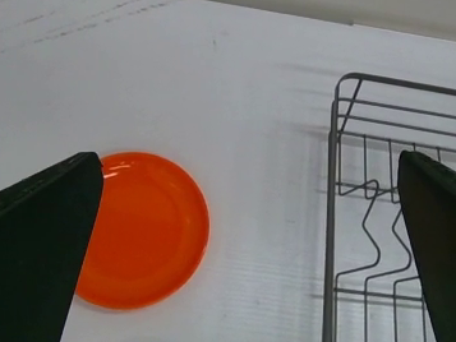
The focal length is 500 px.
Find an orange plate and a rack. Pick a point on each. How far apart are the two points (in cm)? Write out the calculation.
Orange plate: pixel (148, 230), depth ≈ 49.4 cm
Rack: pixel (328, 280), depth ≈ 48.4 cm
Offset in the image plane ≈ 18.3 cm
Depth offset = 49.4 - 48.4 = 1.0 cm
Straight-line distance = √(offset in the image plane² + depth offset²) = √(18.3² + 1.0²) = 18.3 cm
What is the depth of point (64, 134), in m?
0.524
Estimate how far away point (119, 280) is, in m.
0.468
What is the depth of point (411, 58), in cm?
66.1
